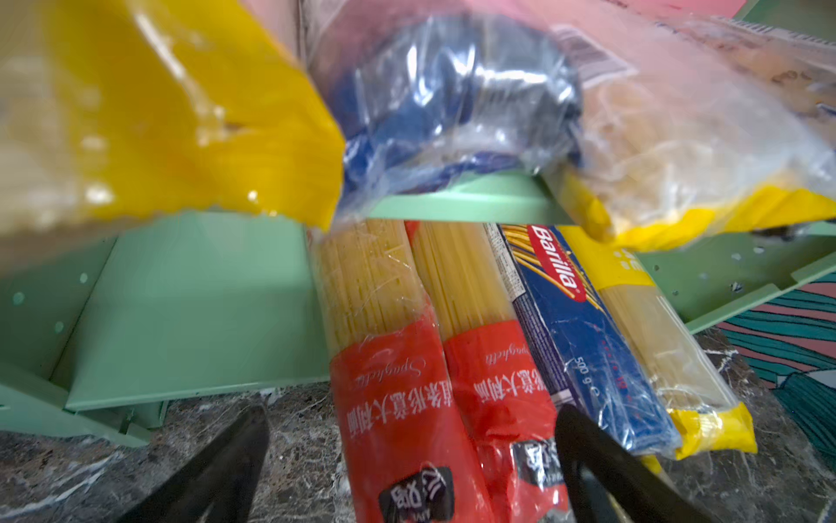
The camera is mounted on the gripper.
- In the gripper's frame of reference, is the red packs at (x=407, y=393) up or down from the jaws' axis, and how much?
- Down by 43 millimetres
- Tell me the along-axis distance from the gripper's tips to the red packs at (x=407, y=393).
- Roughly 45 millimetres
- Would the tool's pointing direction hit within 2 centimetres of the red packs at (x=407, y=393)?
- No
